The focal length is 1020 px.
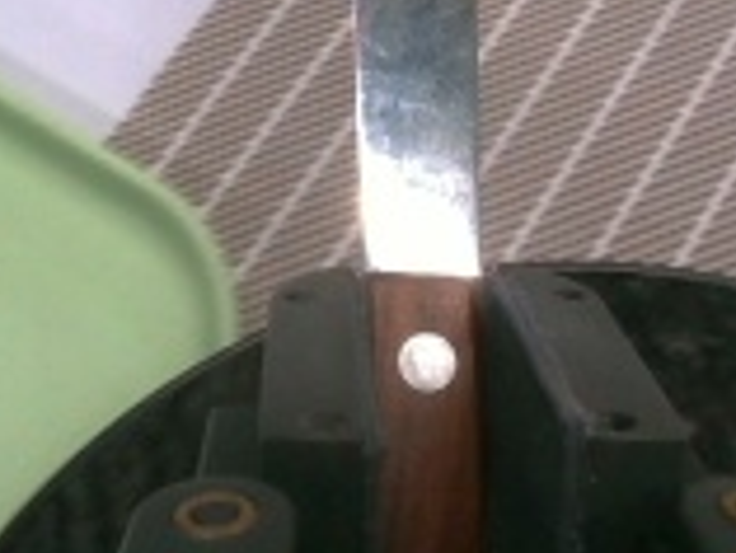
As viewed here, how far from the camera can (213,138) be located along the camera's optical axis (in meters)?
0.192

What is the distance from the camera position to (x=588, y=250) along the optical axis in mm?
181

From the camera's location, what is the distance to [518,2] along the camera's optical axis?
20.0 cm

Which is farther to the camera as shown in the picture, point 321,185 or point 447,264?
point 321,185

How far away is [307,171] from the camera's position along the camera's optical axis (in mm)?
189

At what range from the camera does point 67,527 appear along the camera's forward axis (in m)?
0.144

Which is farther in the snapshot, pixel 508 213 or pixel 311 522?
pixel 508 213

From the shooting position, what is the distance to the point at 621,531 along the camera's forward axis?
0.250 ft

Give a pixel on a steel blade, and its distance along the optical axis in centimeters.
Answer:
(410, 11), 10.6 centimeters

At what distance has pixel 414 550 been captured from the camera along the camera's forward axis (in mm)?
91

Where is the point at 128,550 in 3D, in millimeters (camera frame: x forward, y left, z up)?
(67, 16, -18)

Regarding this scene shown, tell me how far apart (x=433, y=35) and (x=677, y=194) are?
0.093m

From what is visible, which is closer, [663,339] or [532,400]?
[532,400]

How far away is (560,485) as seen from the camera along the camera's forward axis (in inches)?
3.04

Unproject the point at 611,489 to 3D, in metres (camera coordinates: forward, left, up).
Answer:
(0.076, -0.018, -0.016)

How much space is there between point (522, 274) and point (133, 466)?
71 millimetres

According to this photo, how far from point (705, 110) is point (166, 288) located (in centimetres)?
10.3

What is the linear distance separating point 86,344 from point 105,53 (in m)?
0.061
